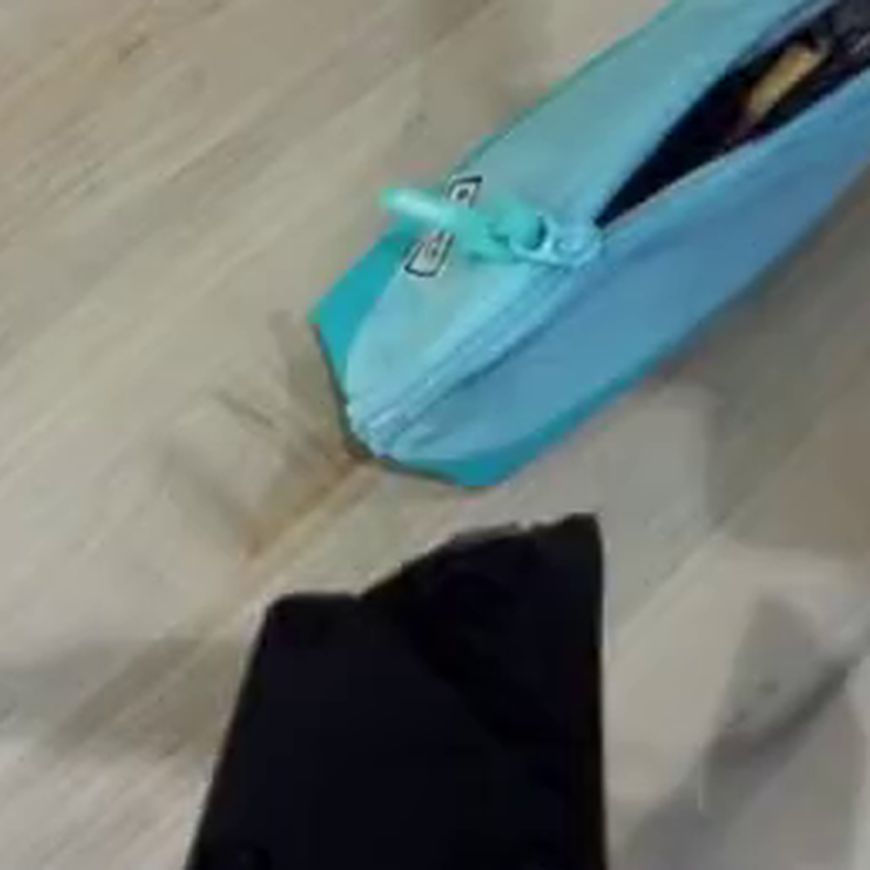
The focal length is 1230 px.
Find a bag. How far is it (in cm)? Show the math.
Position in the image: (622, 210)
Endpoints: (566, 82), (728, 297)
Apparent size = √((728 − 566)² + (297 − 82)²) = 269 px
Real size ≈ 7.7 cm
Depth = focal length × real size / apparent size = 1230 × 7.7 / 269 = 35.2 cm
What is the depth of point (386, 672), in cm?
12.7
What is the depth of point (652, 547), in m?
0.392
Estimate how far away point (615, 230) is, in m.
0.303
